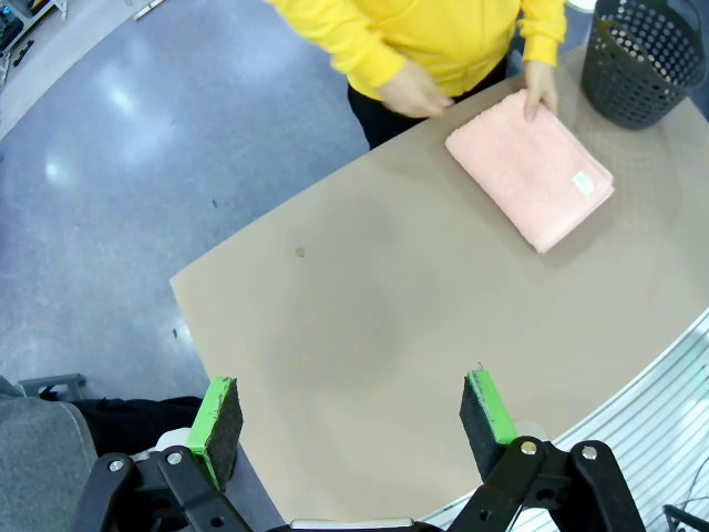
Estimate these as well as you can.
<question>How far away does pixel (54, 51) sit from the point where this was shot?
A) 0.82 m B) 0.50 m C) 2.22 m D) 1.35 m</question>
<answer>C</answer>
<question>How far away does pixel (195, 78) sit from the point where this was shot?
A) 0.51 m B) 1.01 m C) 1.99 m D) 0.26 m</question>
<answer>C</answer>
<question>How far away does pixel (193, 91) sit from the point where this was shot?
A) 2.81 m B) 1.96 m</question>
<answer>B</answer>
<question>How far away does the towel located at (530, 166) sit from the point where this was shot?
A) 1.30 m B) 0.29 m C) 0.62 m</question>
<answer>C</answer>
<question>How far away does pixel (544, 426) sit from the point where this was shot?
A) 1.84 m B) 0.57 m C) 0.84 m D) 1.24 m</question>
<answer>B</answer>
<question>How far away does pixel (81, 319) sit from the point where this was shot?
A) 1.78 m B) 2.95 m C) 4.88 m</question>
<answer>A</answer>
